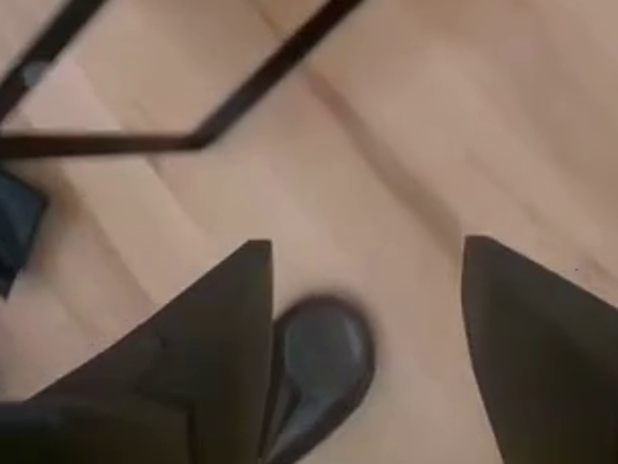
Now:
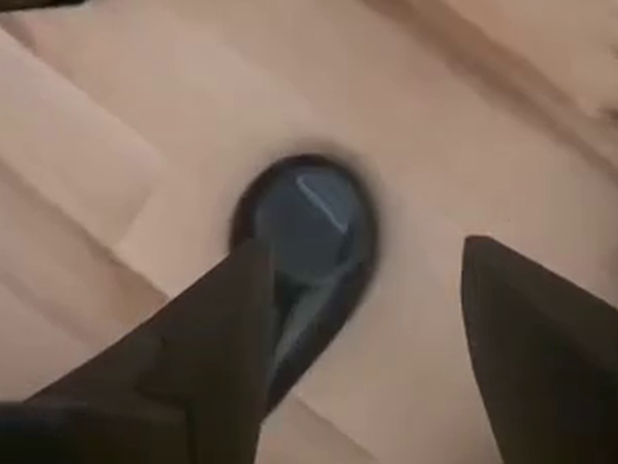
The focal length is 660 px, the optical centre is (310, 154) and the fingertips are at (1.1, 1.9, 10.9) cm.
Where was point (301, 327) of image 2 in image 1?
[298, 430]
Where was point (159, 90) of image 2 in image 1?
[237, 222]
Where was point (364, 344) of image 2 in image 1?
[348, 454]
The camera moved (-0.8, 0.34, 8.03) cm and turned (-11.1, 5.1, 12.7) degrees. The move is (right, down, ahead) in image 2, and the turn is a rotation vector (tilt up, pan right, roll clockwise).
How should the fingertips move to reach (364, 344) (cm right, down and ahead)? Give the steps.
In image 1: (348, 454)
Lens distortion: small
With the camera's turn undone = (348, 454) rotated by (11.1, -5.1, -12.7) degrees = (336, 302)
Shift in y = 302 - 344 = -42 px
Pixels from centre = 302 - 154 = 148 px
Depth = (focal length * move down - pixels from centre * move ahead) / shift = (660 * 0.34 - 148 * 8.03) / (-42) = (224.4 - 1188.44) / (-42) = -964.04 / (-42) = 23.0 cm
Right of the camera = (x - centre x) * depth / focal length = (364 - 310) * 23.0 / 660 = 1.9 cm
Down from the camera = (y - centre y) * depth / focal length = (344 - 154) * 23.0 / 660 = 6.6 cm
Offset = (right, down, depth) - fingertips = (1.9, 6.6, 23.0) - (1.1, 1.9, 10.9) = (0.8, 4.7, 12.1) cm
Would the fingertips close on that exact spot? no
